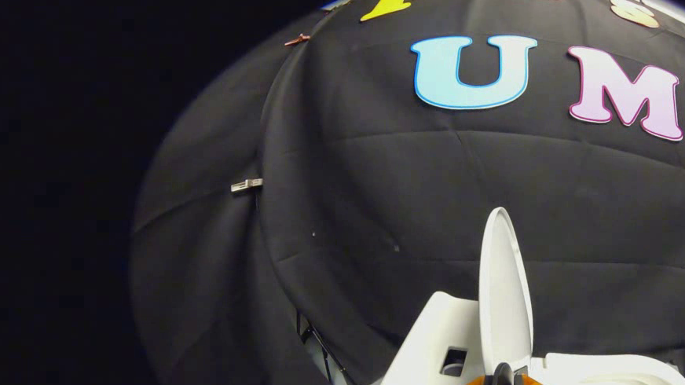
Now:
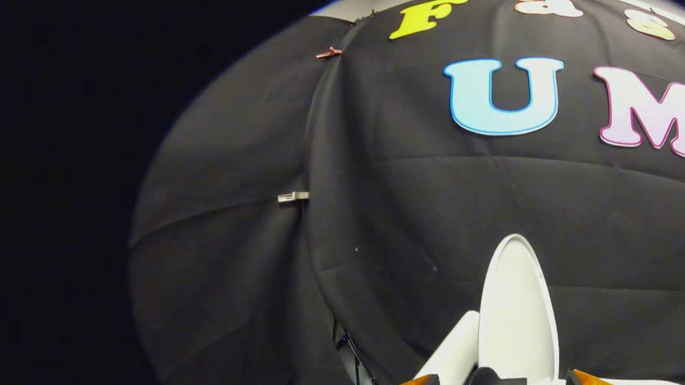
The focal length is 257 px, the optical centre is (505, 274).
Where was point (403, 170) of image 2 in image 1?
[361, 147]
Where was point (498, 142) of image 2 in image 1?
[462, 117]
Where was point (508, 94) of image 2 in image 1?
[476, 70]
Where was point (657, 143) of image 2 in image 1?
[627, 121]
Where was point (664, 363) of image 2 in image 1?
[632, 336]
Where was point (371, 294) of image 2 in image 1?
[331, 281]
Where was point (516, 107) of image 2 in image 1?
[484, 82]
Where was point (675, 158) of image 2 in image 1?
[645, 136]
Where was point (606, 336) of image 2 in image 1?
[574, 311]
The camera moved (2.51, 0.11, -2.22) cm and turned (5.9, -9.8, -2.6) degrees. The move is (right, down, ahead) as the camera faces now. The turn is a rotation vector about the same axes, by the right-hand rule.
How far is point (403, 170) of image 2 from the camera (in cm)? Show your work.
In image 1: (361, 147)
Lens distortion: too large to triangulate
Depth ≈ 63.9 cm
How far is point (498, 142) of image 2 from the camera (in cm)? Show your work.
In image 1: (462, 117)
Lens distortion: too large to triangulate
Depth ≈ 59.4 cm
